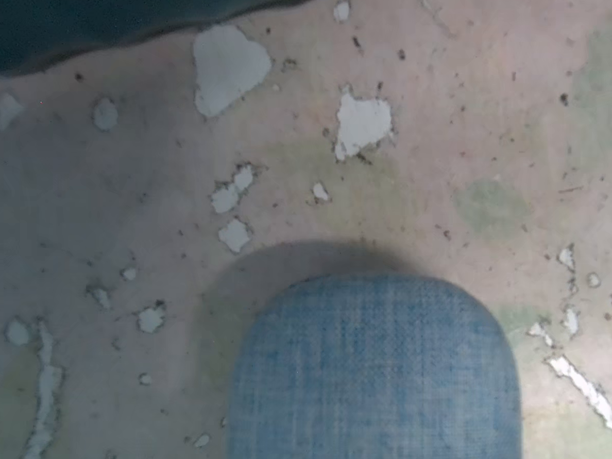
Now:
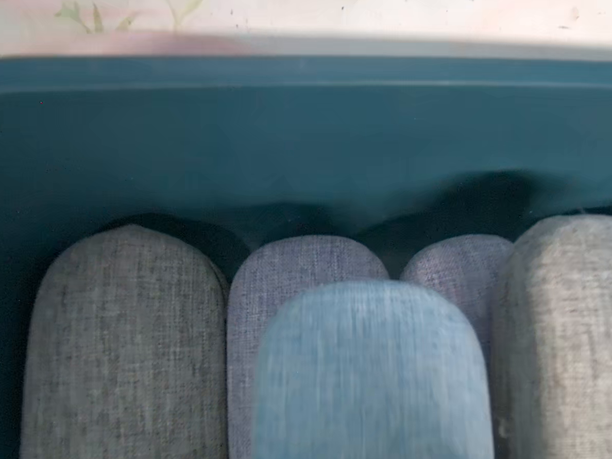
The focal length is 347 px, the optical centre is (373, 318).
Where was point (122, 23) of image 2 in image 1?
out of view
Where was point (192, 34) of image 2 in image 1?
out of view
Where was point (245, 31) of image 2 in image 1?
out of view
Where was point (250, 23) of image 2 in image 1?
out of view
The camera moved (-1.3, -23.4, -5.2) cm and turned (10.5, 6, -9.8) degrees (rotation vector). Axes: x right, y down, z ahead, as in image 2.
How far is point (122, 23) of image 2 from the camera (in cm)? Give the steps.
Match in image 1: out of view, so can't triangulate
Depth by eye ~ 14.9 cm
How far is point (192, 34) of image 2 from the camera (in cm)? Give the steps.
Match in image 1: out of view, so can't triangulate
Depth by eye ~ 15.2 cm
